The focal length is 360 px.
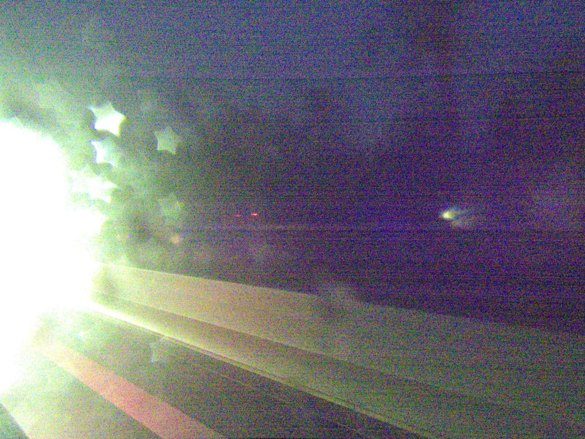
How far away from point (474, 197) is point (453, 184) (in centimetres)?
292

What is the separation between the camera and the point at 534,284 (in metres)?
3.00

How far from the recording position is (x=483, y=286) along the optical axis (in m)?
3.09

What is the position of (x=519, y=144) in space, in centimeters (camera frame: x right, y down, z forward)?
(1655, -533, 2760)

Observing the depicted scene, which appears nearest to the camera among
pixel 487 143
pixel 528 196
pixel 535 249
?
pixel 535 249

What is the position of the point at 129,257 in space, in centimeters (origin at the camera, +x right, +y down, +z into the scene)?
(-308, 70, 673)

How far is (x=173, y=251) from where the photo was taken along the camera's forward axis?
253 inches

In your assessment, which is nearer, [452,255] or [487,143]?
[452,255]

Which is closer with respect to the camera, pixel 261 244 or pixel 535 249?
pixel 535 249

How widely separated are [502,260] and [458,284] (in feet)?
1.86

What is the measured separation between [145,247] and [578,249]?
6.74 metres

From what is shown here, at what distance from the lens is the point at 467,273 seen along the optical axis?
10.8 feet

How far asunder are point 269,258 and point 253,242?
28.4 inches

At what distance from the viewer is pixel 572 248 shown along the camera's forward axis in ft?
10.6

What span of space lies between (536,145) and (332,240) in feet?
93.1

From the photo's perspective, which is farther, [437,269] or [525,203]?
[525,203]

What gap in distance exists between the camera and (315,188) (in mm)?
40283

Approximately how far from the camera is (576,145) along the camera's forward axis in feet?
85.2

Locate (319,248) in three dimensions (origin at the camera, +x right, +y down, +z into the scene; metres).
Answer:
(0.34, 0.38, 4.79)

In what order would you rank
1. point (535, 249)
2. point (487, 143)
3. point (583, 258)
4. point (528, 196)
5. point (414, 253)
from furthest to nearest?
point (487, 143)
point (528, 196)
point (414, 253)
point (535, 249)
point (583, 258)

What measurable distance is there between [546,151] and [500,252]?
28156 millimetres

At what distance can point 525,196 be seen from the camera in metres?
27.1

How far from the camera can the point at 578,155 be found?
25.3 metres
